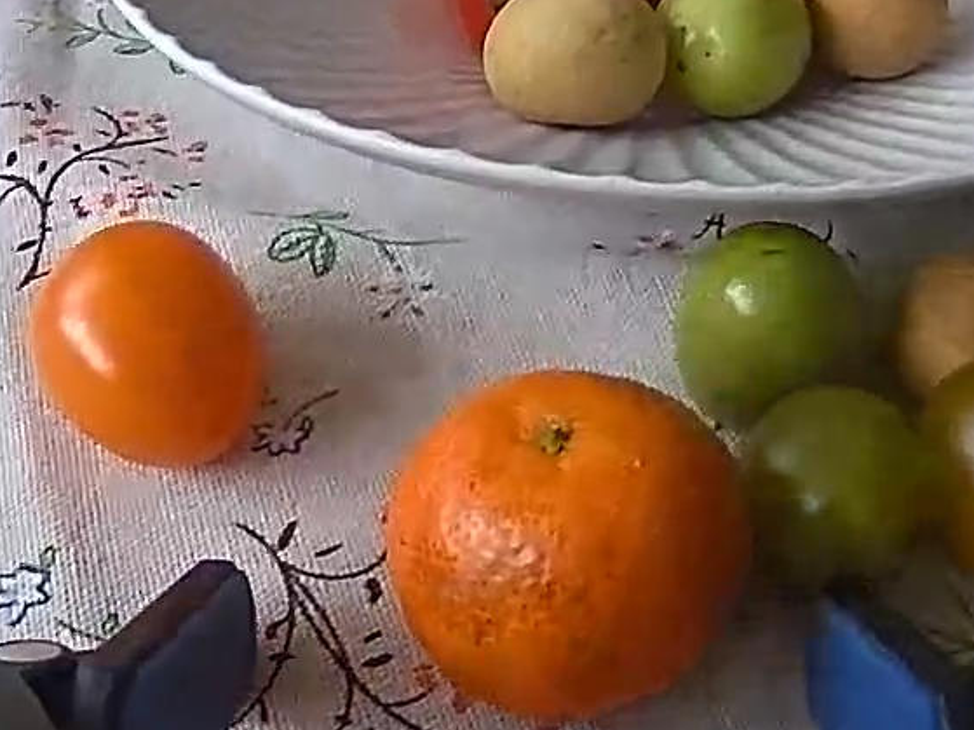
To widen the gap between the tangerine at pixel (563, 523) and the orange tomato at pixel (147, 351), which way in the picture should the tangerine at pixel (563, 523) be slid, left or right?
Right
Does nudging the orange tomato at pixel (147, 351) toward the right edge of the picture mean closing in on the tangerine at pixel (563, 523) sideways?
Yes
